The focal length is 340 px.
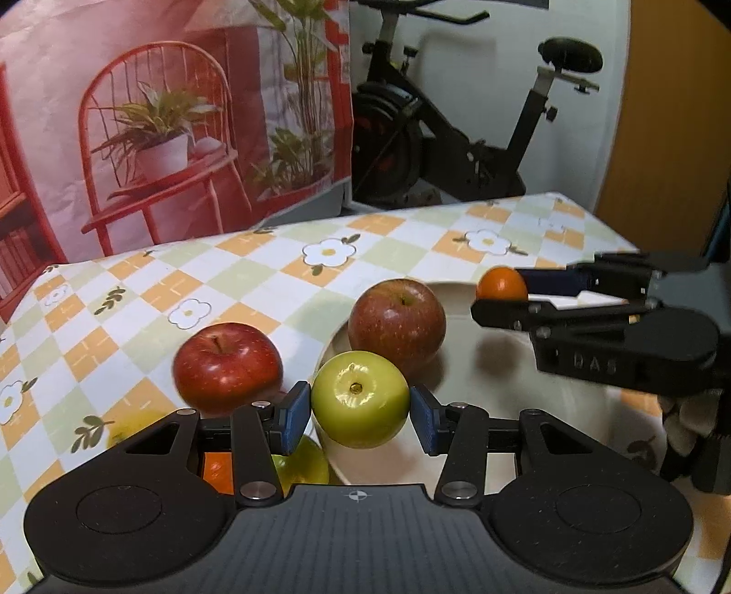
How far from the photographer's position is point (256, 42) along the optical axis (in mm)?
675

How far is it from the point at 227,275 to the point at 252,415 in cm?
26.4

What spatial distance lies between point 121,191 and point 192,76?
1.041 feet

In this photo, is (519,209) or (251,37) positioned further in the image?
(251,37)

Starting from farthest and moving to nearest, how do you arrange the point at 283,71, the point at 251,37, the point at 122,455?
the point at 283,71 > the point at 251,37 > the point at 122,455

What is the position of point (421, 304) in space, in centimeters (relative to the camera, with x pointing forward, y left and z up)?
(20.7, -3.8, 0.3)

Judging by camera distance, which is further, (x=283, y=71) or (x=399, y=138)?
(x=399, y=138)

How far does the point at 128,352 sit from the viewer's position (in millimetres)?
254

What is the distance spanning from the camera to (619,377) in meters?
0.105

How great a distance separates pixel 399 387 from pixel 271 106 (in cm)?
96.1

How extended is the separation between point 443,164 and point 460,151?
0.409ft

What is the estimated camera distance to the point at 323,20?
2.595ft

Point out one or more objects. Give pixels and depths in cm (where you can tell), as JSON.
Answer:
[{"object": "checked tablecloth", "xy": [274, 274], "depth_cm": 33.2}, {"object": "dull red apple", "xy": [397, 323], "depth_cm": 19.9}, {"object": "printed backdrop", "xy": [161, 114], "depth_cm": 58.5}, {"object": "lemon", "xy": [125, 429]}, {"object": "cream plate", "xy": [461, 365], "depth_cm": 23.5}, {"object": "green apple", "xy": [359, 399], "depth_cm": 13.8}]

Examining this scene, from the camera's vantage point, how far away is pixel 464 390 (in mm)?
220

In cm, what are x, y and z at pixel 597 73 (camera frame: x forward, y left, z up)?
(77.0, -85.9, 84.6)

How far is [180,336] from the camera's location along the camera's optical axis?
0.269m

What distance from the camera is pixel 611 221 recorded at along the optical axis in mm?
629

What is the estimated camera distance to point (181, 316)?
0.287 metres
